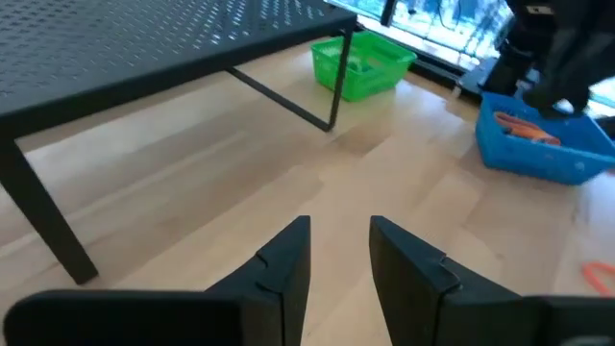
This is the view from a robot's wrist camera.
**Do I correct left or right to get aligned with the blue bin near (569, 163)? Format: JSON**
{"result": "right"}

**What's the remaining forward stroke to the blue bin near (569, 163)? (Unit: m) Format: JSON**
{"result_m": 0.269}

